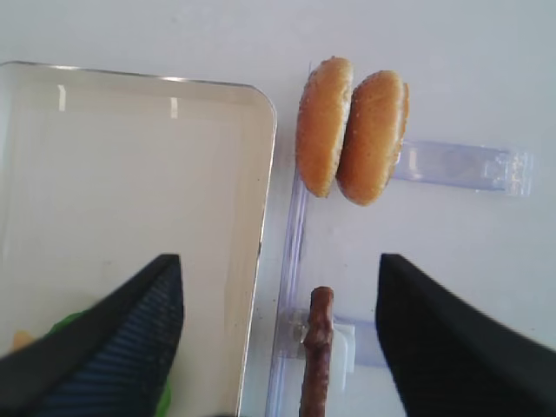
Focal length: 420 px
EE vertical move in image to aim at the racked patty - Down.
